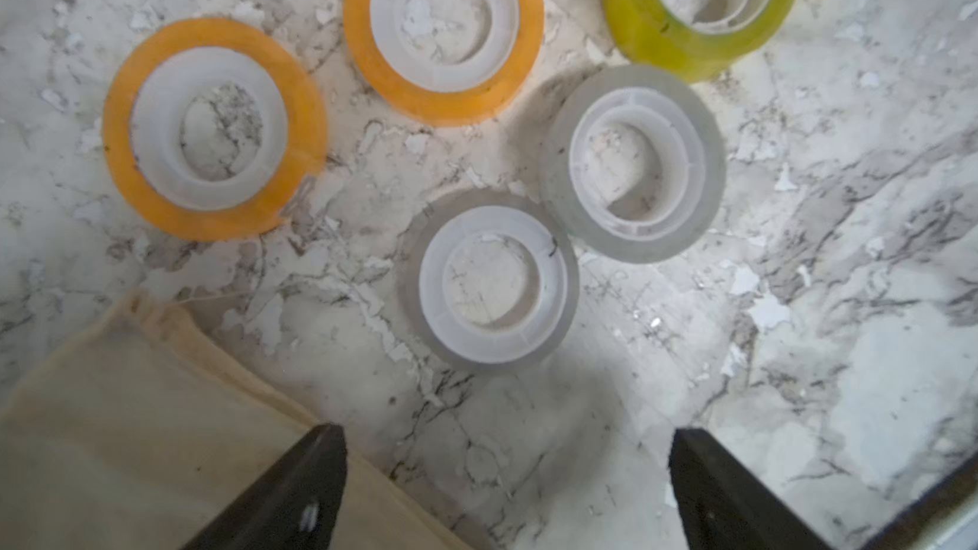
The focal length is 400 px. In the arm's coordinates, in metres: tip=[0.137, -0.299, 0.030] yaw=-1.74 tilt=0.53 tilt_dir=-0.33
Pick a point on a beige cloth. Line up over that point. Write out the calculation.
Beige cloth: at (131, 437)
Going straight down, the gripper lands at: (499, 409)
Offset right in the picture ≈ -0.092 m
Offset up in the picture ≈ 0.002 m
Picture right, in the arm's axes = (cos(yaw), sin(yaw)) = (cos(-1.74), sin(-1.74)) = (-0.168, -0.986)
Picture up, in the arm's axes = (-sin(yaw), cos(yaw)) = (0.986, -0.168)
Move = offset right × picture right + offset up × picture up = -0.092 × (-0.168, -0.986) + 0.002 × (0.986, -0.168) = (0.017, 0.090) m
Goal = tip + move = (0.137, -0.299) + (0.017, 0.090) = (0.154, -0.209) m
Length of the move = √(0.017² + 0.090²) = 0.092 m
Lined up to begin with (within 0.02 m)? 0.092 ≥ 0.02, so no
